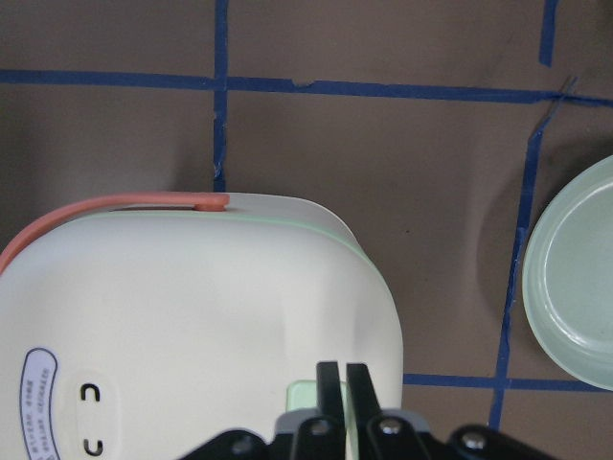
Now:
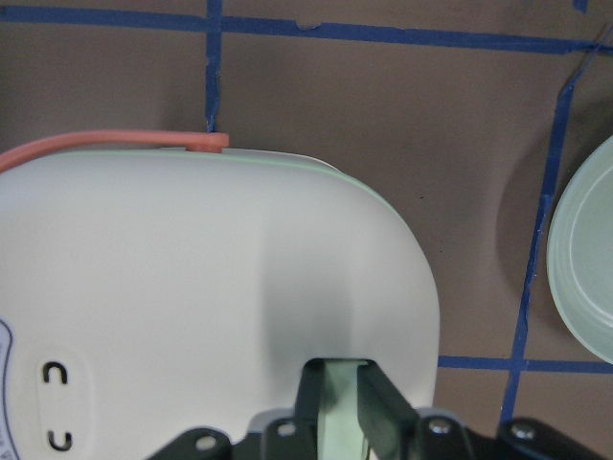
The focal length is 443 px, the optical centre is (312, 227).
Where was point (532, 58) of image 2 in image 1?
[503, 108]
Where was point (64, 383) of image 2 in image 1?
[97, 401]
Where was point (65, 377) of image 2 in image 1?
[98, 395]
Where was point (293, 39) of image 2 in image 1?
[290, 95]
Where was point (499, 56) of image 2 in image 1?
[473, 106]
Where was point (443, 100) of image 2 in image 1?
[425, 145]
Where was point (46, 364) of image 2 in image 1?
[83, 385]
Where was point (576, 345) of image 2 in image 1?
[555, 365]
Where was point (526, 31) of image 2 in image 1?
[497, 83]
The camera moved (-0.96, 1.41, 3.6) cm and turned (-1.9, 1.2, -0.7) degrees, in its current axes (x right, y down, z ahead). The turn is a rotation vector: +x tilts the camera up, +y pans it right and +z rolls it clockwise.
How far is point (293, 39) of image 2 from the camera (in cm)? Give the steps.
Same point in image 1: (290, 95)
Lens distortion: small
Corrected for the turn = (290, 95) rotated by (1.9, -1.2, 0.7) degrees = (282, 78)
Parallax in y = 78 - 39 = 39 px
Pixels from centre = 78 - 227 = -149 px
Depth = (focal length × move down - pixels from centre × move ahead) / parallax = (443 × 1.41 - (-149) × 3.6) / 39 = (624.63 - (-536.4)) / 39 = 1161.03 / 39 = 29.8 cm
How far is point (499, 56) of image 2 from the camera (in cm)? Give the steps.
Same point in image 1: (473, 106)
Lens distortion: small
Corrected for the turn = (473, 106) rotated by (1.9, -1.2, 0.7) degrees = (466, 93)
Parallax in y = 93 - 56 = 37 px
Pixels from centre = 93 - 227 = -134 px
Depth = (focal length × move down - pixels from centre × move ahead) / parallax = (443 × 1.41 - (-134) × 3.6) / 37 = (624.63 - (-482.4)) / 37 = 1107.03 / 37 = 29.9 cm
